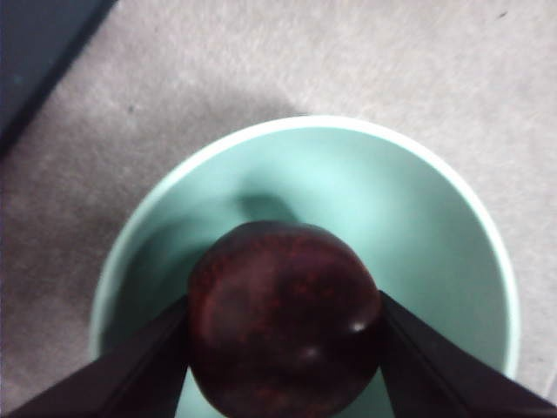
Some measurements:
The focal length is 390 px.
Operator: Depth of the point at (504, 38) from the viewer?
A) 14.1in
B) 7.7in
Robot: B
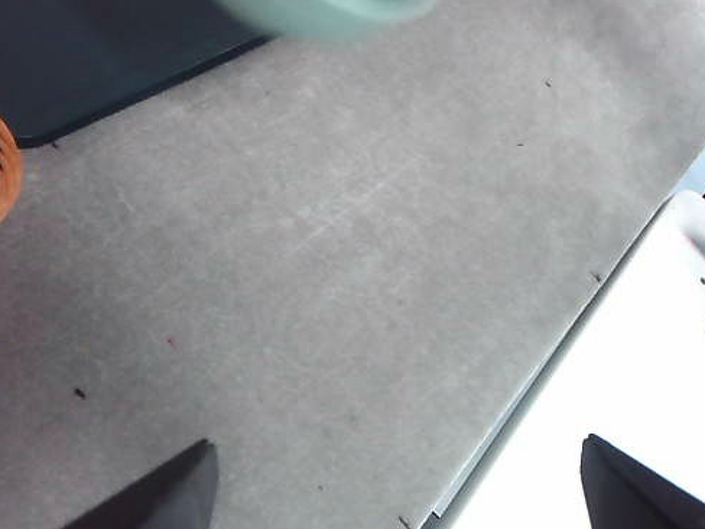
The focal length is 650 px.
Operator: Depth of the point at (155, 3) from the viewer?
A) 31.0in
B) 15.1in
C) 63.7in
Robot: B
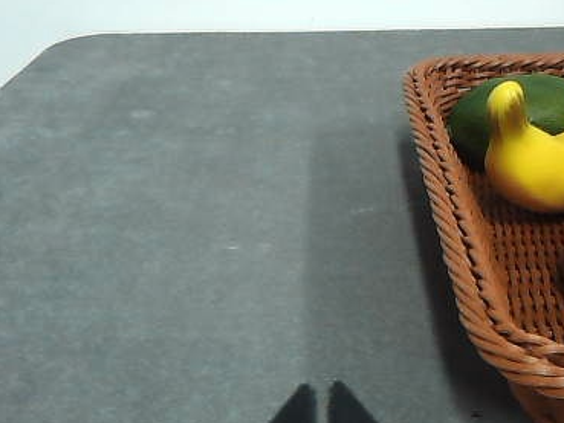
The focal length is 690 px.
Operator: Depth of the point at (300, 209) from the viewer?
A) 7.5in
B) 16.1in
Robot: B
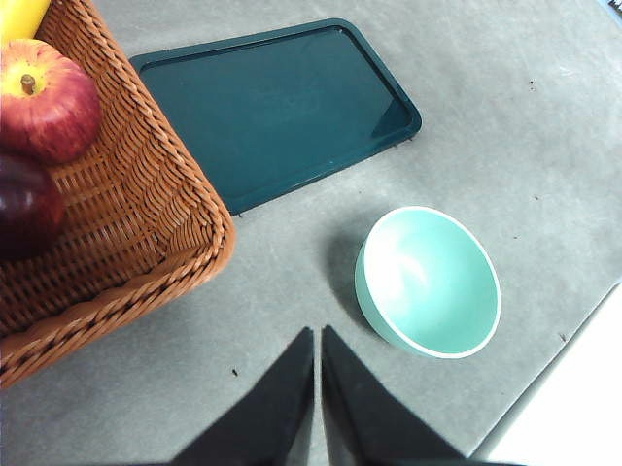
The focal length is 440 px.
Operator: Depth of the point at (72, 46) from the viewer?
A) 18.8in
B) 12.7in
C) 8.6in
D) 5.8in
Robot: B
